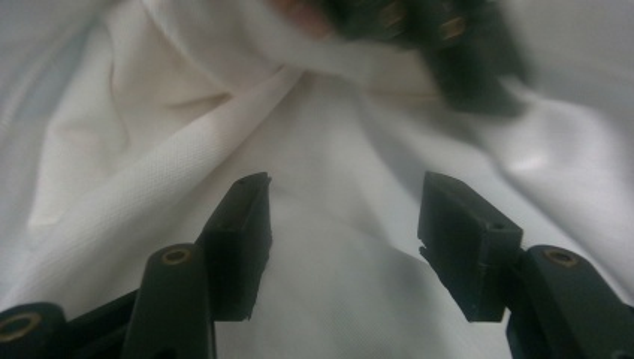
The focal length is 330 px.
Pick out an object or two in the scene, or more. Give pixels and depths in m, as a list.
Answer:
- cloth [150,163]: 0.129 m

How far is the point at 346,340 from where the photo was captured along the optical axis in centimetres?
13.0

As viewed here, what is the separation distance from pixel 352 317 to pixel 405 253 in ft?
0.113

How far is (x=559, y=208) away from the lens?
0.141m

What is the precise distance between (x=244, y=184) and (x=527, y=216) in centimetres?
12.4

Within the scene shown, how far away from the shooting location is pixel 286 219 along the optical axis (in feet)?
0.486

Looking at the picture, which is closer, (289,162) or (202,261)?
(202,261)

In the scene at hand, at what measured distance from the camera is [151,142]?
16.3cm

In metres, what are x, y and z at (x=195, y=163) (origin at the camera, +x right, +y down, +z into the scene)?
(-0.051, -0.006, 0.137)

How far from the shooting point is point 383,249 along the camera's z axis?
5.54 inches

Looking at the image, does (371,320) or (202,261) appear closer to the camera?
(202,261)

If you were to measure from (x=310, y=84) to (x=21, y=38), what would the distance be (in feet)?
0.541

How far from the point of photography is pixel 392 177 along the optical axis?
149 millimetres

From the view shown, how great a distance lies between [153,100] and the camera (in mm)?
170

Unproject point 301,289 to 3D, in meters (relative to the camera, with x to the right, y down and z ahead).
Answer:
(-0.006, 0.047, 0.138)

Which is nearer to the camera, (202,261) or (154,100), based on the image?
(202,261)

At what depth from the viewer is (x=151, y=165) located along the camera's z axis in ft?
0.422

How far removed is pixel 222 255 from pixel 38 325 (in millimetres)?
32
